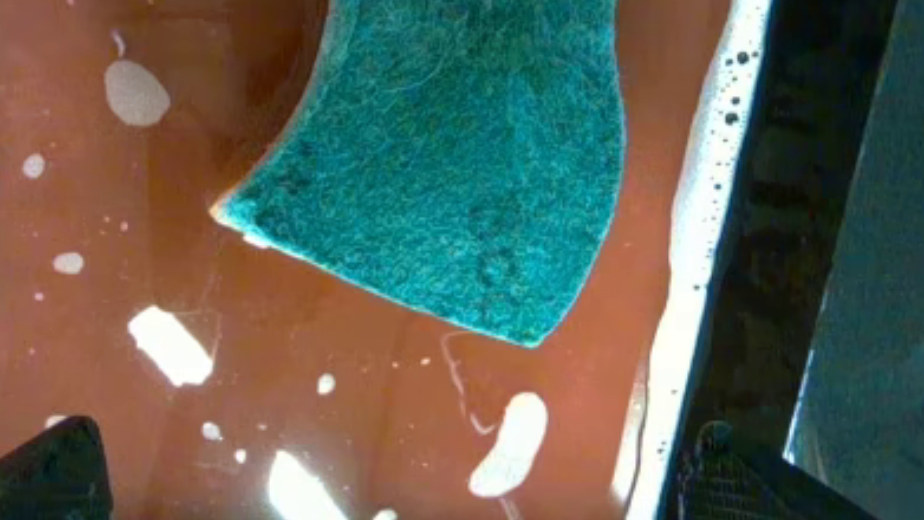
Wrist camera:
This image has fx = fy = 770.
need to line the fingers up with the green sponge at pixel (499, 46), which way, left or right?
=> right
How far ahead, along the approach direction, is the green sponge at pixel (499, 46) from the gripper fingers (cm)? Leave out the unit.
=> 5.7
